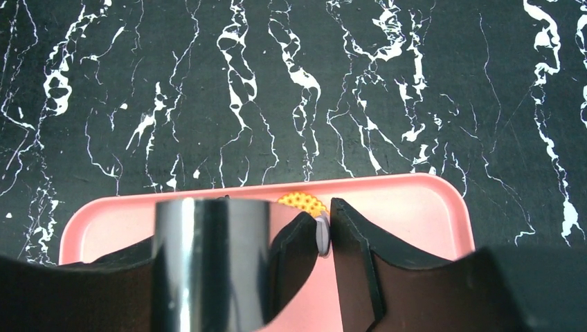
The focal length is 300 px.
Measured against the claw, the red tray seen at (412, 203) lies right.
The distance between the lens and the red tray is 23 centimeters.
